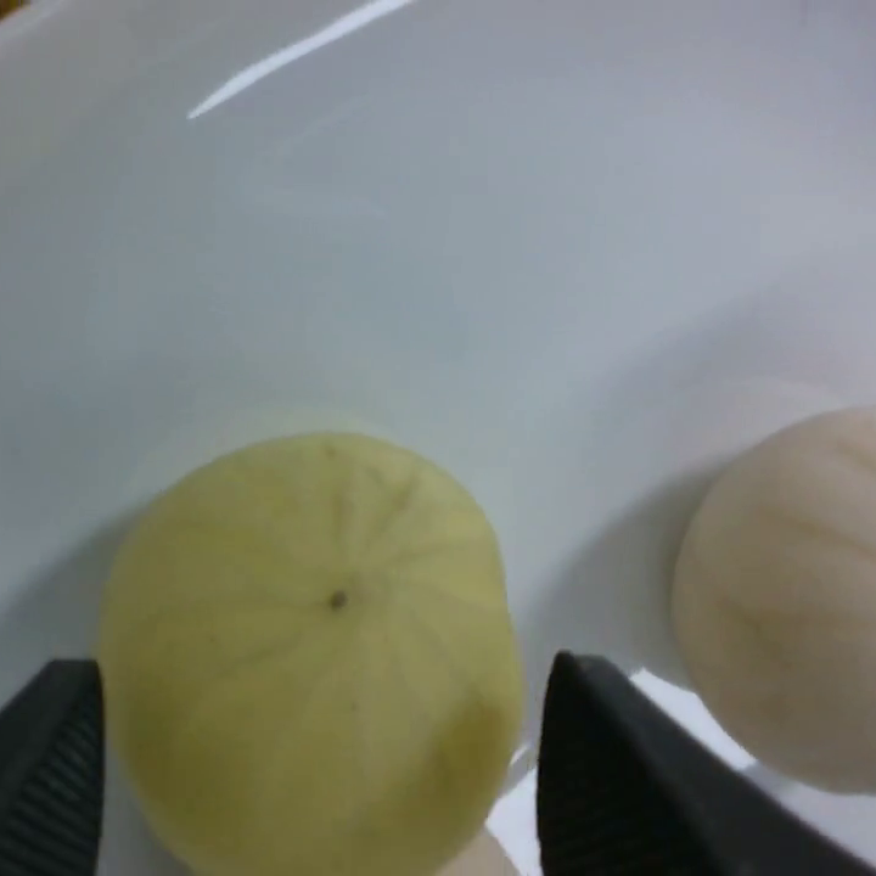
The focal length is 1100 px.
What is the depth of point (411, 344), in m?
0.15
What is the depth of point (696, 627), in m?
0.15
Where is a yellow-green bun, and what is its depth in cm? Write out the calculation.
Pixel: (324, 608)
Endpoints: (94, 654), (518, 654)
Span in pixels = 518 - 94 = 424 px
Actual span ≈ 4.8 cm
Depth = focal length · actual span / span in pixels = 1100 · 4.8 / 424 = 12.5 cm
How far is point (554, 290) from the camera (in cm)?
15.3
